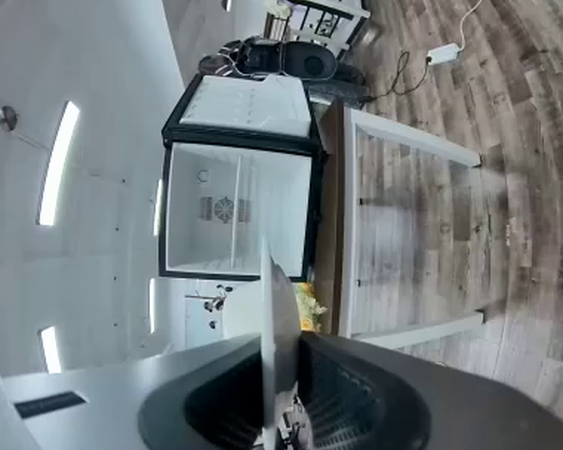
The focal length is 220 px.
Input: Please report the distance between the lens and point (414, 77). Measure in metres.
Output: 1.210 metres or so.
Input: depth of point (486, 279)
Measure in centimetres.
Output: About 74.6 centimetres.
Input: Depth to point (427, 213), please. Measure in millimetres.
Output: Point (427, 213) sits about 1135 millimetres away.
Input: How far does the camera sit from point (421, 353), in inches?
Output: Around 41.1 inches.
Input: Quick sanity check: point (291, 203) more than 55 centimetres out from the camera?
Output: Yes
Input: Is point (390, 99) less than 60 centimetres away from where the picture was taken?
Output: No
